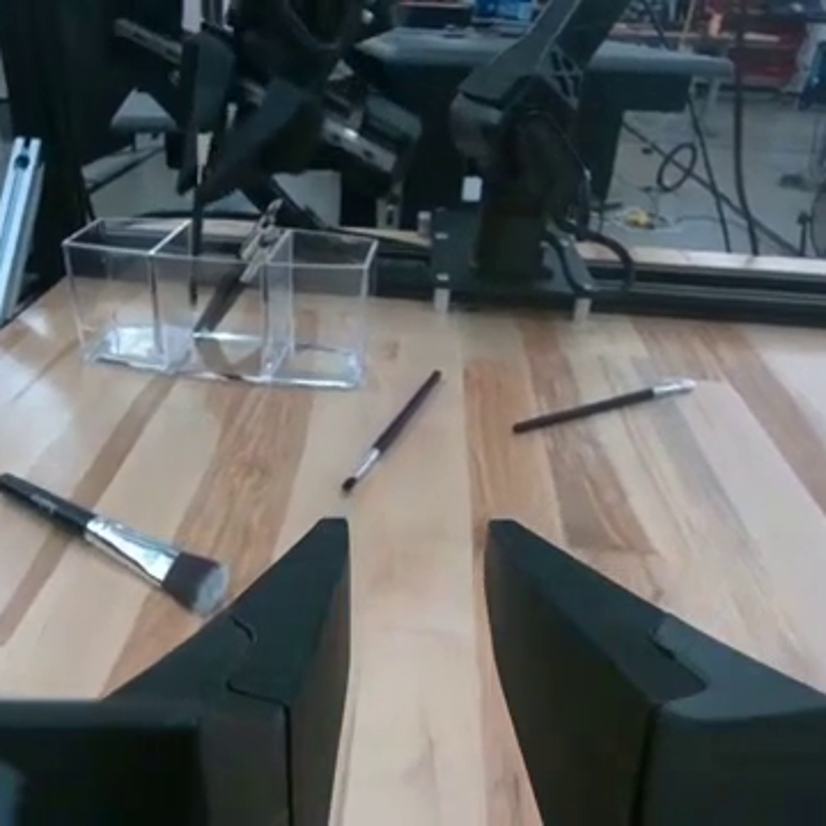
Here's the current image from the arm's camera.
**After the thin dark brush handle seen at (x=432, y=379) and the makeup brush seen at (x=177, y=572) trade places, the makeup brush seen at (x=177, y=572) ends up on which side of where it started in the image, left or right?**
Right.

**Sweeping upward from the bottom border of the picture, would the thin dark brush handle seen at (x=432, y=379) be reached before the makeup brush seen at (x=177, y=572)?**
No.

**Should a gripper that must stay clear of the makeup brush seen at (x=177, y=572) avoid moving right from the thin dark brush handle seen at (x=432, y=379), as seen by the camera?**
No.

**When rendering a z-buffer whose values increase with distance from the camera, which has the larger value, the makeup brush seen at (x=177, y=572) or the thin dark brush handle seen at (x=432, y=379)?**
The thin dark brush handle.

